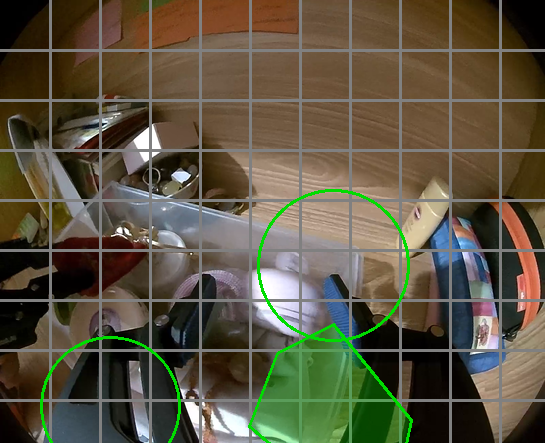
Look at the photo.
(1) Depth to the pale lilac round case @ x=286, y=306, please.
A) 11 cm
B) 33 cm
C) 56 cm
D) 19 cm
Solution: A
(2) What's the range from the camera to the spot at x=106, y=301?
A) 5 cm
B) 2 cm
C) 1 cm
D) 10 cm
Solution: D
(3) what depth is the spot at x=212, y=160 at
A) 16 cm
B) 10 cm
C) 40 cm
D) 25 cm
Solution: D
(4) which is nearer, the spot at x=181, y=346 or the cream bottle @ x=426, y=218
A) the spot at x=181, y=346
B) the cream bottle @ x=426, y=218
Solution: A
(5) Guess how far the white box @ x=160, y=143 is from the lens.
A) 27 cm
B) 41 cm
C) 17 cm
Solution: C
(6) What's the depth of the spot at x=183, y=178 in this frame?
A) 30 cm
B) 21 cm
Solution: B
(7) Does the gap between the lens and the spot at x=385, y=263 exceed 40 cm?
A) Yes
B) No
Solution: B
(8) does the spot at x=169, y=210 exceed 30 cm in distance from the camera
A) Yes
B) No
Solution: B
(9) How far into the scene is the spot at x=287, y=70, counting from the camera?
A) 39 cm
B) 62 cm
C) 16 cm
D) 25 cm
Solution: C
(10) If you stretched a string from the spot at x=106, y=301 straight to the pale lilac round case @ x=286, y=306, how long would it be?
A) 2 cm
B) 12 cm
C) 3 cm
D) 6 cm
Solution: B
